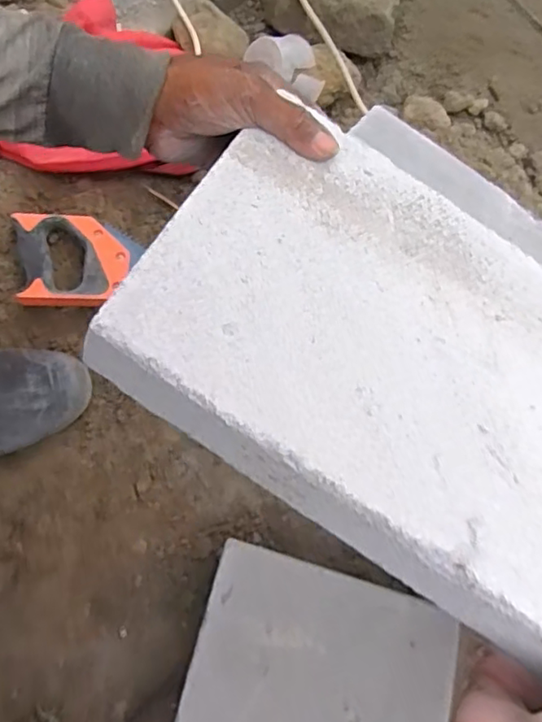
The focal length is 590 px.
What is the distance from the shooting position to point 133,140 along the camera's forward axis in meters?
0.339

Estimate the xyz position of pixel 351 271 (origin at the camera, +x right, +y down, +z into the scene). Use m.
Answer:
(0.046, -0.053, 0.333)

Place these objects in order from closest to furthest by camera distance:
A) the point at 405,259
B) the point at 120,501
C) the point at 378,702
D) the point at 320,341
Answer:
the point at 320,341
the point at 405,259
the point at 378,702
the point at 120,501

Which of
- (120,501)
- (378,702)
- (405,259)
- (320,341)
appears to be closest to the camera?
(320,341)

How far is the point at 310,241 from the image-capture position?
330 millimetres

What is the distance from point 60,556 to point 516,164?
2.431ft

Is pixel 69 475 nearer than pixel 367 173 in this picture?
No

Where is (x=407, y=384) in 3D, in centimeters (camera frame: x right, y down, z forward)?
(7.2, 0.9, 32.7)

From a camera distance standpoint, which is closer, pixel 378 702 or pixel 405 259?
pixel 405 259

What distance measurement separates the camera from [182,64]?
318mm

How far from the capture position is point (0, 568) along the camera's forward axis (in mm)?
596

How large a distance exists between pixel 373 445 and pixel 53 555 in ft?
1.391

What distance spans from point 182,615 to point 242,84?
1.595ft

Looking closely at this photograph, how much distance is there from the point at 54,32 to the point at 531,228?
49.1 cm

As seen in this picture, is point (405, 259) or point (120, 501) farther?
point (120, 501)

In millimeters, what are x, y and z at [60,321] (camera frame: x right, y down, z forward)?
(-243, -51, 676)

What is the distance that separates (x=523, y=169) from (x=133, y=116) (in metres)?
0.658

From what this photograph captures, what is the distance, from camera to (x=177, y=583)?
1.950ft

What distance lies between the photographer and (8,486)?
24.08 inches

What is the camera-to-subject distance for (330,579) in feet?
1.766

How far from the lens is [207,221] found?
1.021ft

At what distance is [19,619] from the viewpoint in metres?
0.592
